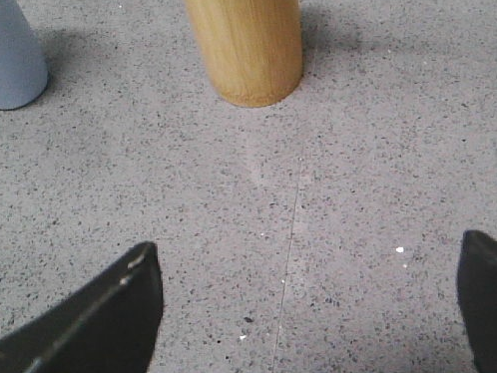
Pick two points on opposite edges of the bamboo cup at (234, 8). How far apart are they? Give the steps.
Physical span ~ 7.5 cm
Edge pixels: (187, 11), (299, 5)
Apparent span = sqrt((299 - 187)**2 + (11 - 5)**2) = 112 px
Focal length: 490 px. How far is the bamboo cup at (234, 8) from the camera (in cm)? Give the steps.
Depth = focal length * physical span / apparent span = 490 * 7.5 / 112 = 32.8 cm
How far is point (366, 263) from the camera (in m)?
0.315
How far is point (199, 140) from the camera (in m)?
0.378
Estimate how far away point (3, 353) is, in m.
0.071
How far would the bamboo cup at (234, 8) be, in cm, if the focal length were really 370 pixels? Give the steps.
Depth = focal length * physical span / apparent span = 370 * 7.5 / 112 = 24.8 cm
